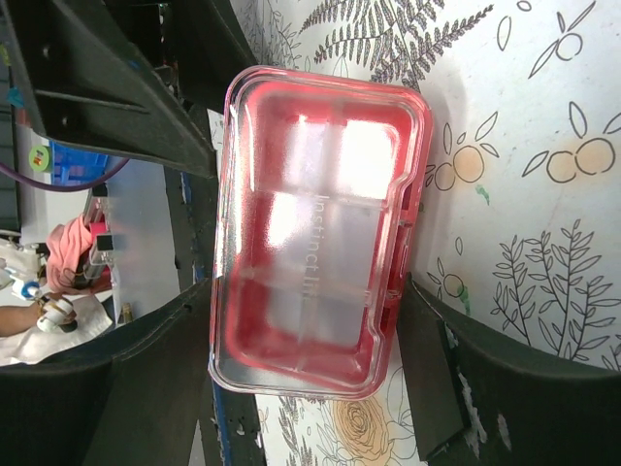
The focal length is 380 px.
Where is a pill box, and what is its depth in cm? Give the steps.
Location: (310, 233)
Edges: (307, 397), (331, 77)
Size in the image = √((331 - 307)² + (397 - 77)²) = 321 px
Physical size ≈ 10.9 cm
Depth = focal length × physical size / size in the image = 380 × 10.9 / 321 = 12.9 cm
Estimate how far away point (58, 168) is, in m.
0.68
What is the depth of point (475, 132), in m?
0.13
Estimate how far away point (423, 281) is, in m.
0.15
